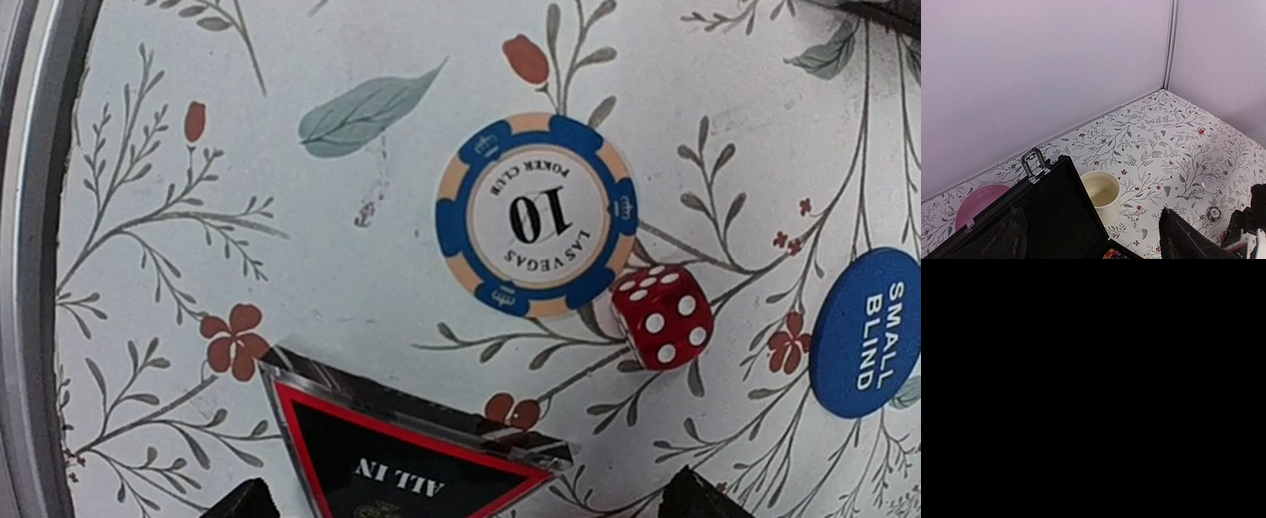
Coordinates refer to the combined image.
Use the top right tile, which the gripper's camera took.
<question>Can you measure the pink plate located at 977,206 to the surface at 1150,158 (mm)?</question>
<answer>About 493 millimetres.</answer>
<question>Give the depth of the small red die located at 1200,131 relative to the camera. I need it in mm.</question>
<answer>About 581 millimetres.</answer>
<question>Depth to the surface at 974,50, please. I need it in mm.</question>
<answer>About 341 millimetres.</answer>
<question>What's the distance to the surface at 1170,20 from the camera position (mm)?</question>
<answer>About 666 millimetres.</answer>
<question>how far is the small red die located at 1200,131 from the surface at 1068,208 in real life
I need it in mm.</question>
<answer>About 553 millimetres.</answer>
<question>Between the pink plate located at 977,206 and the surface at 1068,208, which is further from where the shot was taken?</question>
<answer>The pink plate located at 977,206.</answer>
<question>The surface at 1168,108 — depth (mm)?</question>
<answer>About 699 millimetres.</answer>
